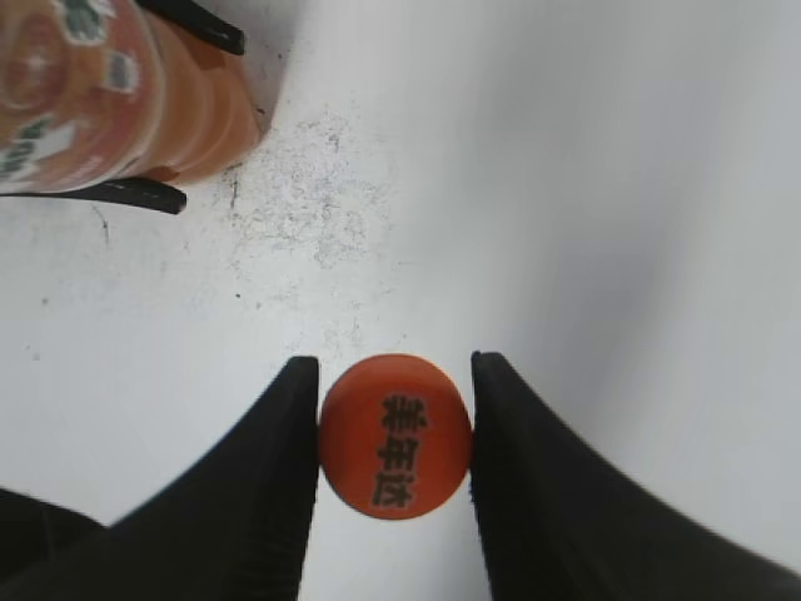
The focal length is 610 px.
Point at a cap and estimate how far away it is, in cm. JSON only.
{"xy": [394, 435], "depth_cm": 11.0}
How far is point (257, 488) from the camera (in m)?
0.076
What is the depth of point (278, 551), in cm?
8.1
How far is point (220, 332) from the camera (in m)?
0.277
